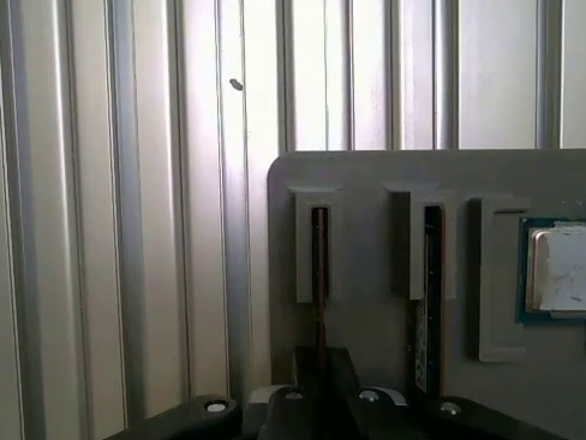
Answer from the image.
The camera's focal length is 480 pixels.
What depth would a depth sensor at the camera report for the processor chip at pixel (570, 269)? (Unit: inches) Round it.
About 6 inches.
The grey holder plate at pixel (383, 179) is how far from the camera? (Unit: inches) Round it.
Roughly 7 inches.
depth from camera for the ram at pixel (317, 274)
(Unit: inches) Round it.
Somewhere near 6 inches.
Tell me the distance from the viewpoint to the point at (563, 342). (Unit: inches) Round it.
Roughly 7 inches from the viewpoint.
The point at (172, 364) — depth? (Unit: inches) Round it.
Maybe 7 inches.
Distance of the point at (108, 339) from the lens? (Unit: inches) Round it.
It's 7 inches away.
